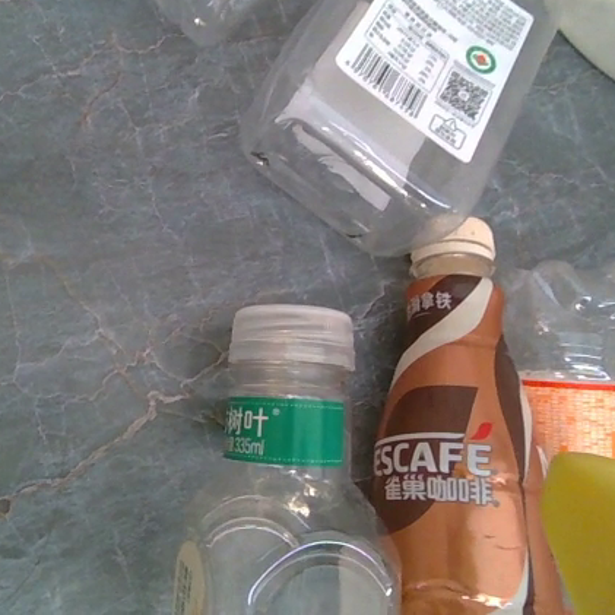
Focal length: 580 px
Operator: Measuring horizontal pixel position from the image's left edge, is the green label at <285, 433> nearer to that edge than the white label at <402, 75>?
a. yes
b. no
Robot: a
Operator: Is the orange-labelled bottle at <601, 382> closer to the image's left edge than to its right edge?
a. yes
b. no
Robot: b
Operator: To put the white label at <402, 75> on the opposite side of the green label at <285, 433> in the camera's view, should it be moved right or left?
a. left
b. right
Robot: a
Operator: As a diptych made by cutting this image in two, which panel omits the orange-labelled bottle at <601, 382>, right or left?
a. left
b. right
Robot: a
